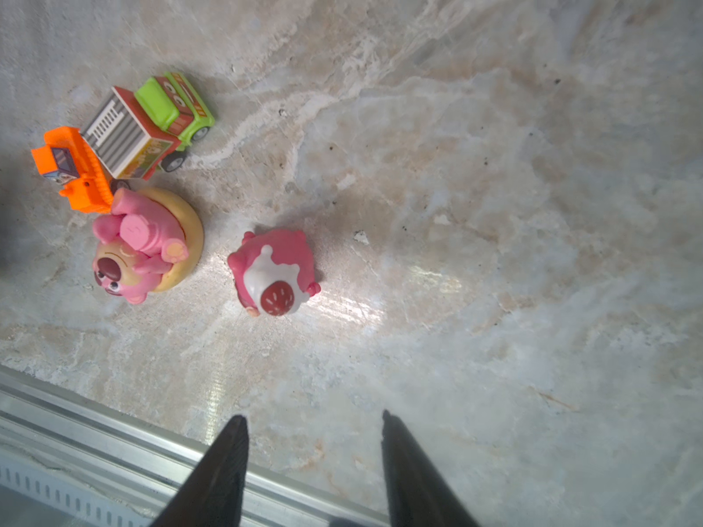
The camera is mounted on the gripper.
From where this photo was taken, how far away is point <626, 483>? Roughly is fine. roughly 20 cm
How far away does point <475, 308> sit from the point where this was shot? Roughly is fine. roughly 18 cm
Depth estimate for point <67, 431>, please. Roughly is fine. roughly 23 cm
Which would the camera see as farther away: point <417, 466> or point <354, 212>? point <354, 212>
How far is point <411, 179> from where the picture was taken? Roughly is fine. roughly 16 cm
